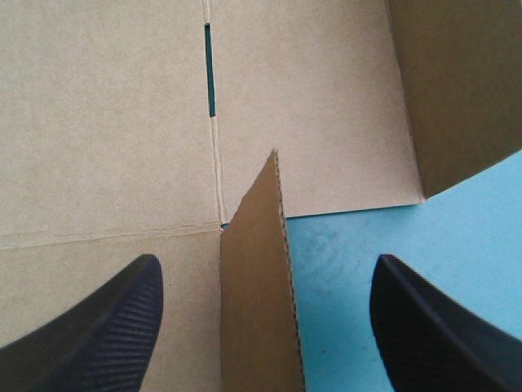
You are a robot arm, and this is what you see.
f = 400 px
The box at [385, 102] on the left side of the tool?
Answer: nope
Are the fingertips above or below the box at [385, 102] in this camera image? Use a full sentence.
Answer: In the camera image, the fingertips are below the box at [385, 102].
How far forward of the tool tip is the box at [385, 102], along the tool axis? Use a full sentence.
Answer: The forward offset of the box at [385, 102] from the gripper's fingertips along the gripper's pointing direction is 12.4 cm.
